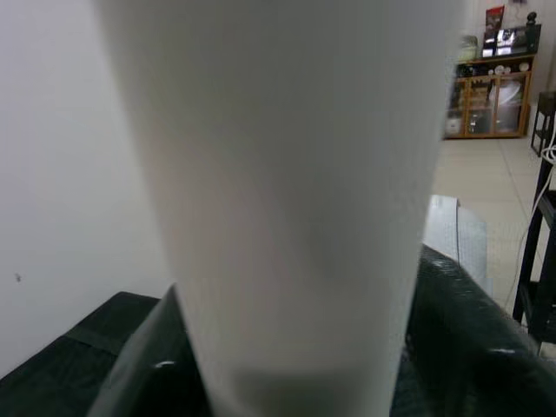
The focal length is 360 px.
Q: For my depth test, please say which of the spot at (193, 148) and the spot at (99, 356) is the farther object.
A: spot at (99, 356)
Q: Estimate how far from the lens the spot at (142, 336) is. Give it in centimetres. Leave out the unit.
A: 6.4
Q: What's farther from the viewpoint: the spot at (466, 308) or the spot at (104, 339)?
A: spot at (104, 339)
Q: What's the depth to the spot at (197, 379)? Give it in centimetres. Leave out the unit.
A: 6.2
